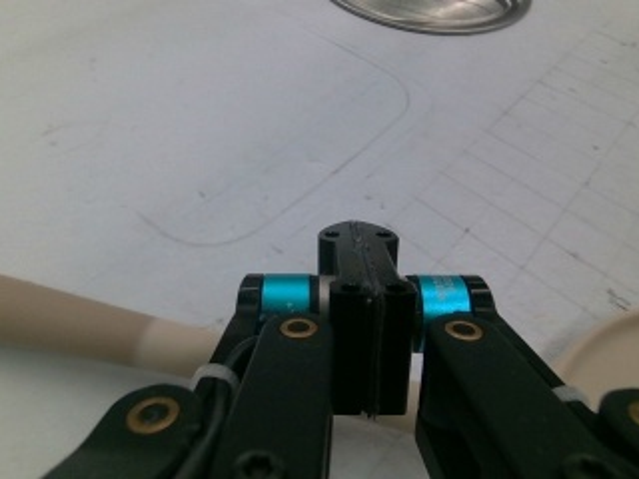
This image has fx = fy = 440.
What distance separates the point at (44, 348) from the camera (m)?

0.123 m.

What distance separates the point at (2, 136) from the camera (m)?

0.180 m.

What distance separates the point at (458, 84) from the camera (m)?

0.225 m.

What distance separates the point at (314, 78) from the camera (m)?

0.220 m.

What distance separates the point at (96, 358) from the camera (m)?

0.120 m.

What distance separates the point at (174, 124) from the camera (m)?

0.191 m.

